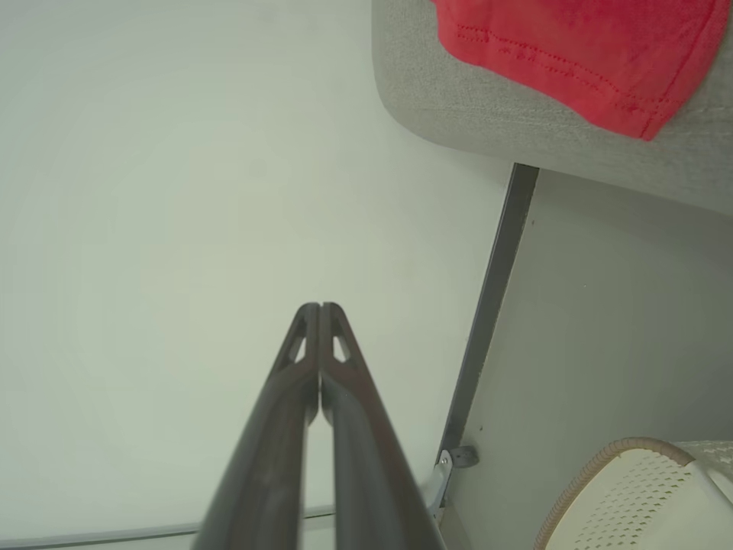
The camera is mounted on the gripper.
<question>Let me know the depth of the point at (34, 108). In centimeters, please.</question>
<answer>Approximately 44.4cm.</answer>
<question>how far is the point at (121, 302) from the point at (57, 378) in real life
In centimeters, please.</question>
<answer>Close to 19.9cm.</answer>
<question>Please determine how far apart the point at (34, 108) and the point at (271, 221) are. In centimeters, please.</question>
<answer>They're about 33.6cm apart.</answer>
<question>Which is the closer of the two, the point at (57, 378) or the point at (727, 176)?</question>
<answer>The point at (727, 176) is closer to the camera.</answer>
<question>How far from the camera would you say the point at (134, 425) is in centimeters?</question>
<answer>That's 68.2cm.</answer>
<question>i need the depth for the point at (271, 221)
In centimeters, please.</question>
<answer>The camera is 59.4cm from the point at (271, 221).</answer>
<question>How far away from the viewer does the point at (121, 302) sit in centimeters?</question>
<answer>I'd say 57.9cm.</answer>
<question>Estimate the camera's range to the point at (141, 397). In centimeters, please.</question>
<answer>Its depth is about 66.1cm.</answer>
